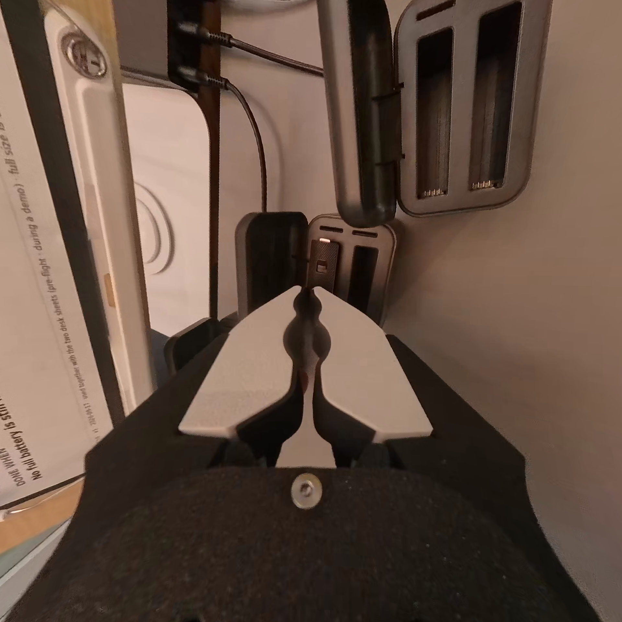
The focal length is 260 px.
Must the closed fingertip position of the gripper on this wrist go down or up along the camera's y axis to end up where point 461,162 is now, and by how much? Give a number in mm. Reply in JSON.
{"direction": "up", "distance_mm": 50}

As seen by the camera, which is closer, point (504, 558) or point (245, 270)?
point (504, 558)

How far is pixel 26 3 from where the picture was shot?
8.5 centimetres

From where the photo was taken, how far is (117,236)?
0.378 ft

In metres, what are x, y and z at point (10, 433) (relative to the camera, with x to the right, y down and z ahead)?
(-0.158, 0.064, 0.137)

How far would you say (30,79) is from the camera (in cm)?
9.2

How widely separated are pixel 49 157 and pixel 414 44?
147 mm

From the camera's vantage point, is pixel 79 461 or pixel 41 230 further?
pixel 79 461

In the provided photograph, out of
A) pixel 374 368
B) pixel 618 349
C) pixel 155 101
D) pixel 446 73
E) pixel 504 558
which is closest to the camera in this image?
pixel 504 558

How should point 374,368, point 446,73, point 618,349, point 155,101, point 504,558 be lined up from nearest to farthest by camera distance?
point 504,558
point 374,368
point 446,73
point 618,349
point 155,101

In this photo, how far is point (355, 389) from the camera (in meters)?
0.07

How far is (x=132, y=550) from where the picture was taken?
0.04 metres

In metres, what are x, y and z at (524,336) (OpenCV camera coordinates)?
(0.131, 0.016, 0.161)

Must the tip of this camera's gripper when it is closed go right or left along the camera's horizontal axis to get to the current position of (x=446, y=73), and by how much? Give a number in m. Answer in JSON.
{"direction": "right", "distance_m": 0.054}

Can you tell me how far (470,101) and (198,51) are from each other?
0.18m

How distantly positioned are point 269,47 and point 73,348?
8.17 inches

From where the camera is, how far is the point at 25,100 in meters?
0.09

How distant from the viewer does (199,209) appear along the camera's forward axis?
0.22 meters

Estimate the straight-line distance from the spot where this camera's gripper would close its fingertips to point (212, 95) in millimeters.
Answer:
167

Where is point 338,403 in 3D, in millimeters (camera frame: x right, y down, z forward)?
(7, 25, 70)

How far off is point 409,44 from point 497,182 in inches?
2.45

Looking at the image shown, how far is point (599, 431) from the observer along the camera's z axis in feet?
0.53

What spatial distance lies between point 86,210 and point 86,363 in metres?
0.08

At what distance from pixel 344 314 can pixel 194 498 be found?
0.07 metres

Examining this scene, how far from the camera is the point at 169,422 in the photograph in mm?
64

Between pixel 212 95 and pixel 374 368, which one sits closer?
pixel 374 368

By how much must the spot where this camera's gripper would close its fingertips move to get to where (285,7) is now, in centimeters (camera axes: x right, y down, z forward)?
(-1.4, -16.5, 0.6)
